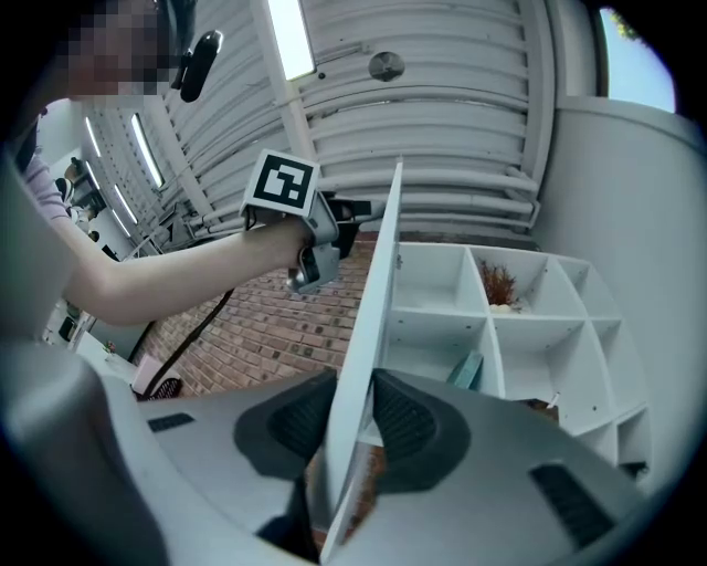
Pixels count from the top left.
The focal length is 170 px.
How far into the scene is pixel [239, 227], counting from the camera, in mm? It's roughly 1615 mm from the lens.
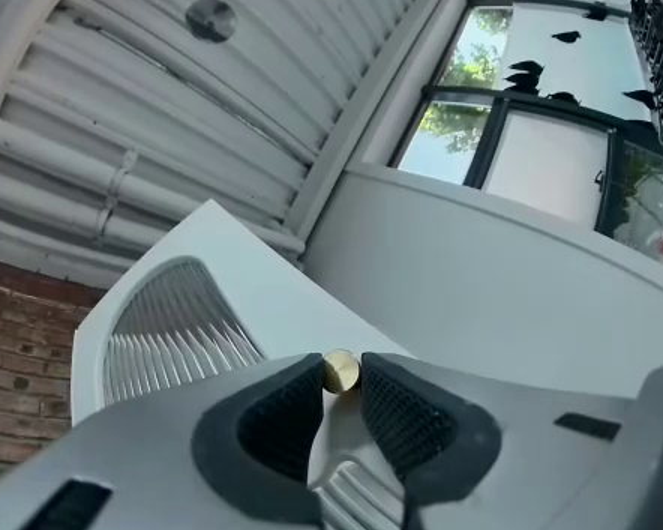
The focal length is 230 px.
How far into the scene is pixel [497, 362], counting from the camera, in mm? It's roughly 802 mm from the lens.
